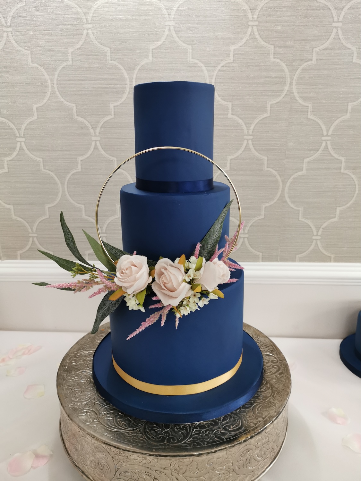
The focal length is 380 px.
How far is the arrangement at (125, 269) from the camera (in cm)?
48.2
